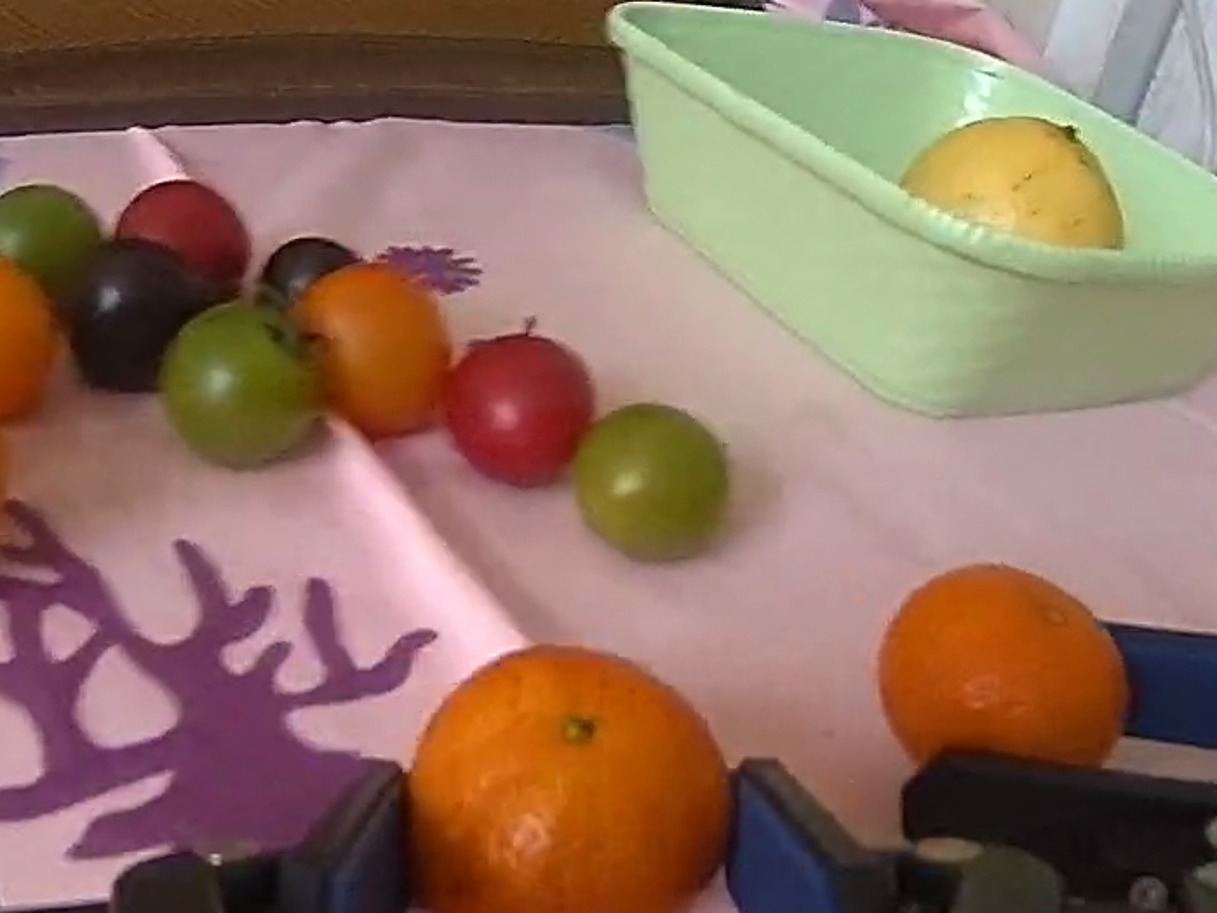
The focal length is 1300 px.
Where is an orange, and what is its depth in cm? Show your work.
Position in the image: (570, 788)
Opposite edges: (410, 812), (729, 802)
Apparent size = √((729 - 410)² + (812 - 802)²) = 319 px
True size ≈ 3.7 cm
Distance from the camera = focal length × true size / apparent size = 1300 × 3.7 / 319 = 15.1 cm
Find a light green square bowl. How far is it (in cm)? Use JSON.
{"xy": [773, 128], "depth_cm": 28.8}
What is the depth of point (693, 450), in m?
0.222
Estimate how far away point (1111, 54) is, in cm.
65.3
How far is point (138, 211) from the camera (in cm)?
25.0
